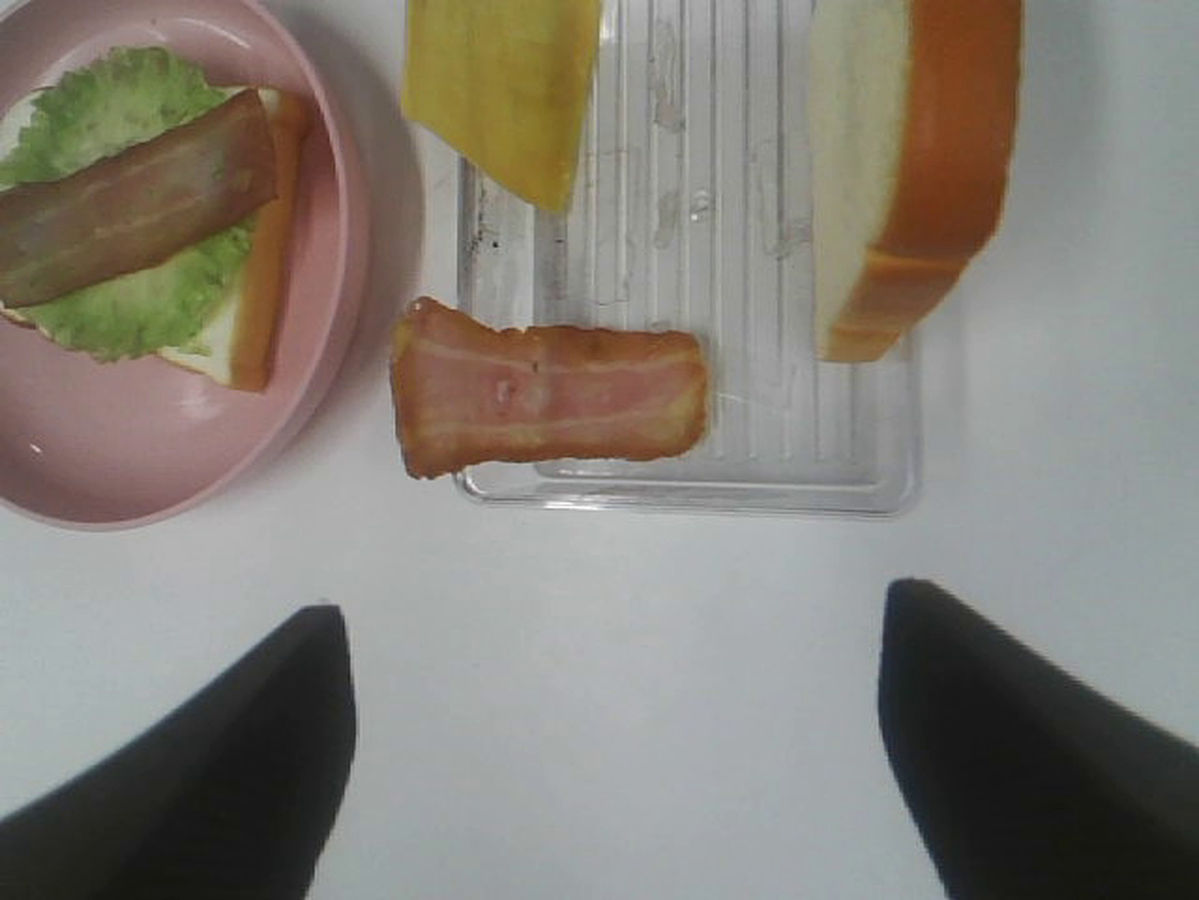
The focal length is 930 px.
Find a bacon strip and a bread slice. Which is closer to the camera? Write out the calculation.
Bacon strip: pixel (555, 392), depth ≈ 30.4 cm
Bread slice: pixel (913, 85), depth ≈ 17.6 cm
Compare the depths: 17.6 < 30.4
Closer: bread slice
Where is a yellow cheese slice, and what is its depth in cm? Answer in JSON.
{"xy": [497, 70], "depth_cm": 28.0}
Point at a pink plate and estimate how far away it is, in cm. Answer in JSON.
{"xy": [118, 445], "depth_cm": 36.7}
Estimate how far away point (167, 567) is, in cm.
36.5
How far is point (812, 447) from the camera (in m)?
0.306
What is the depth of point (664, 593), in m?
0.316
